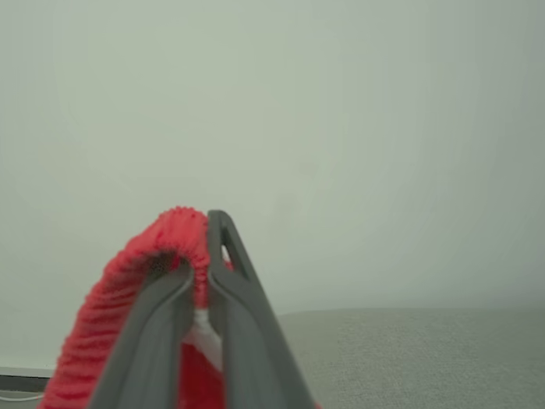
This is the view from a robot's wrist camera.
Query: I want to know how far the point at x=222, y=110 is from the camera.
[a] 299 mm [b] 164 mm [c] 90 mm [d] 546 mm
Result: d
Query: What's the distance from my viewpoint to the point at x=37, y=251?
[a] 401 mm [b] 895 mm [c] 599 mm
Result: c
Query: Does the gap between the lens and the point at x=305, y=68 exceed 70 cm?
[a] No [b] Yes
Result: a
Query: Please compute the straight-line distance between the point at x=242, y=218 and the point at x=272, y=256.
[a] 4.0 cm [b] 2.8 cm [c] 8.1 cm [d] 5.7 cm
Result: c
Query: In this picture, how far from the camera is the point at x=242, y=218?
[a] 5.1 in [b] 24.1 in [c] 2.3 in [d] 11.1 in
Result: b
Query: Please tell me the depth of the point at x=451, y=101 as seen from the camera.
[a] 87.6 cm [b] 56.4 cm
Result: b
